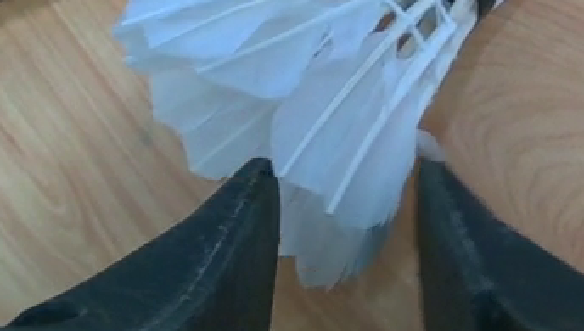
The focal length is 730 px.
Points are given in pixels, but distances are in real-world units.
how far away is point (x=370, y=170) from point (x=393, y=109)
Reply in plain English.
I get 0.4 inches.
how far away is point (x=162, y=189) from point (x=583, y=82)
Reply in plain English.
I get 3.9 inches.
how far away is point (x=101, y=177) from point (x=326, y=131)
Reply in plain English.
I get 2.8 inches.
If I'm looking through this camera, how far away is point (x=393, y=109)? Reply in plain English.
I'd say 5.0 inches.
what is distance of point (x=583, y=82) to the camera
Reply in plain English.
I'd say 6.2 inches.
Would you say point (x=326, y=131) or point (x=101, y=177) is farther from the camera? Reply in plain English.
Point (x=101, y=177).
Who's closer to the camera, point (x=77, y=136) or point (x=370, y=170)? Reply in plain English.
Closer: point (x=370, y=170)
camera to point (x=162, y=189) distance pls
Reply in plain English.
About 6.8 inches from the camera.
